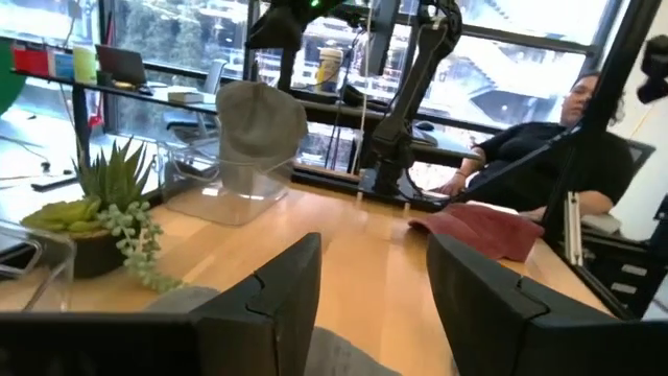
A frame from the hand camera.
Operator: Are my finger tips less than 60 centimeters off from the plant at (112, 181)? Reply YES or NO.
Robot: YES.
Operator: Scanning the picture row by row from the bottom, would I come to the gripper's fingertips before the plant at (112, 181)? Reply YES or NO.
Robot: YES.
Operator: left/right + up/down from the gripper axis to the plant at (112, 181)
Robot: Left: 25.6 centimeters / down: 5.9 centimeters.
